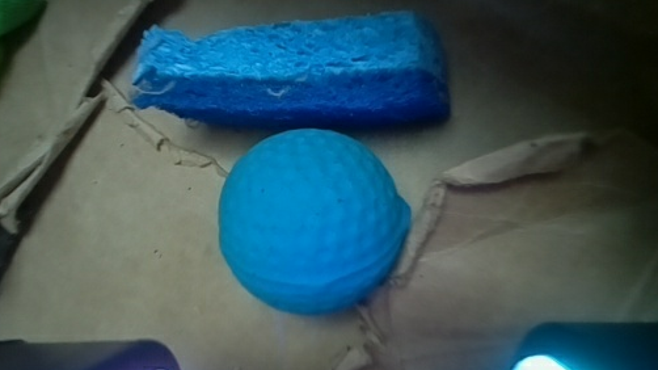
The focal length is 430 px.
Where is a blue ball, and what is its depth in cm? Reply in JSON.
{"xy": [313, 214], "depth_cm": 8.1}
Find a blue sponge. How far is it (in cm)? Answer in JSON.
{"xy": [359, 71], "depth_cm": 9.1}
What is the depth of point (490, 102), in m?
0.107
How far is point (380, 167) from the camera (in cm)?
9.0
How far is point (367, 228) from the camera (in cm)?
8.3
